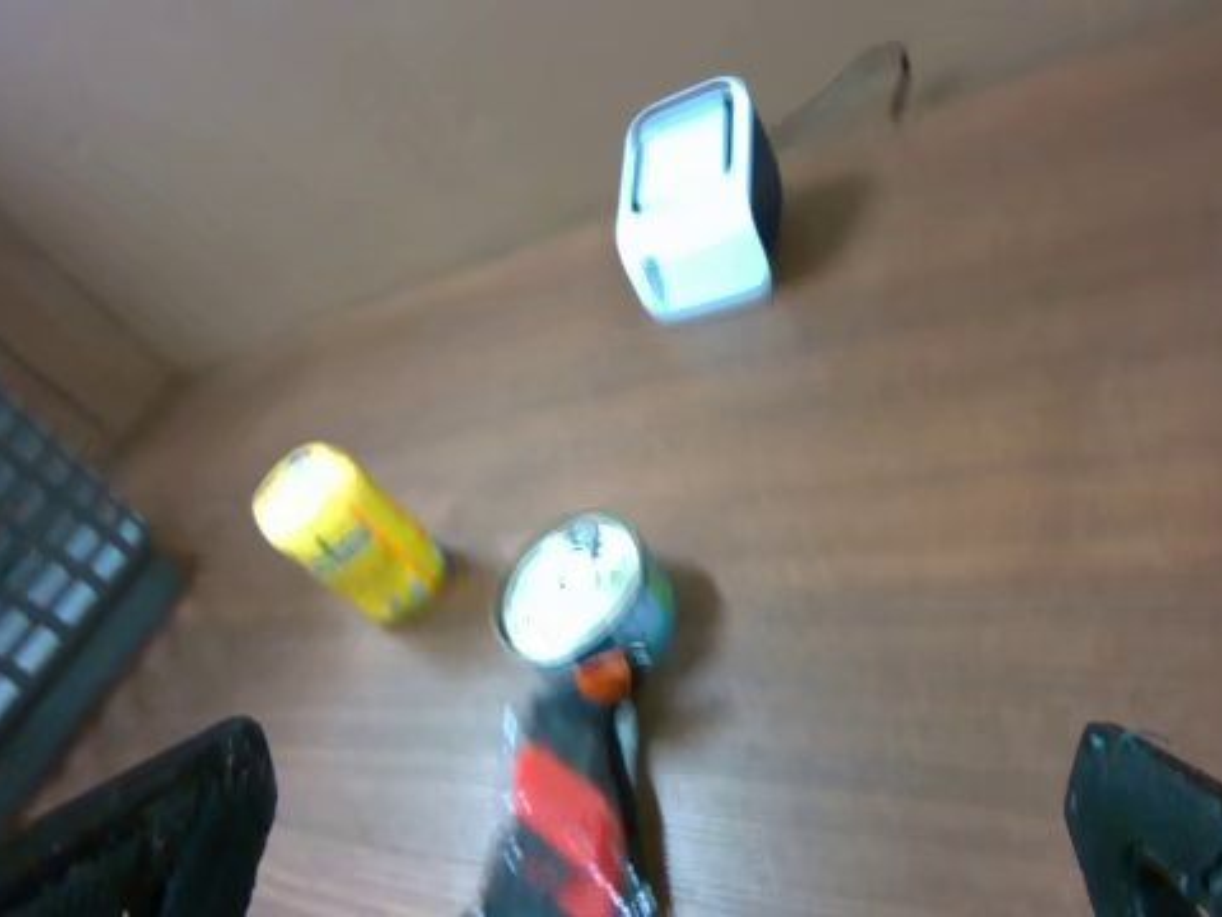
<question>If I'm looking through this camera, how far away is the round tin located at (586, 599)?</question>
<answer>0.348 meters</answer>
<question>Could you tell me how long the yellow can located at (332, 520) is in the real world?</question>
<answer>0.103 meters</answer>
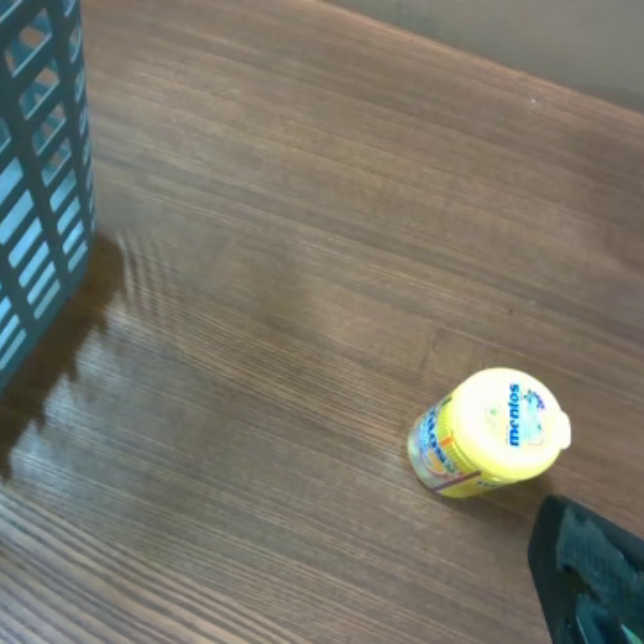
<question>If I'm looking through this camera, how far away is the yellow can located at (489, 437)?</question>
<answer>0.284 meters</answer>
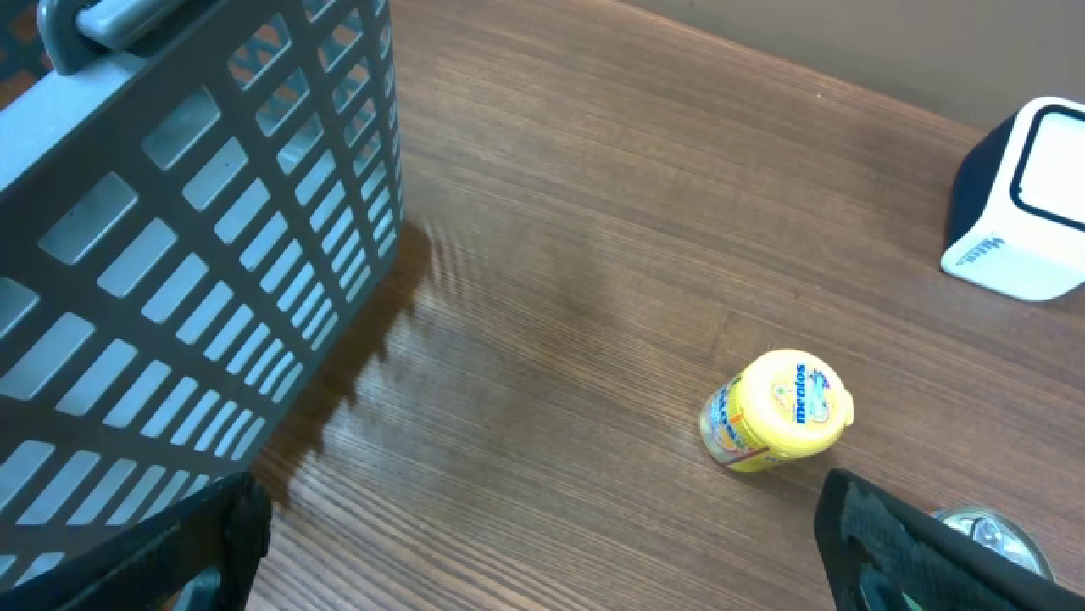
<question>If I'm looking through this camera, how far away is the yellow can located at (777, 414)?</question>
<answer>0.285 meters</answer>
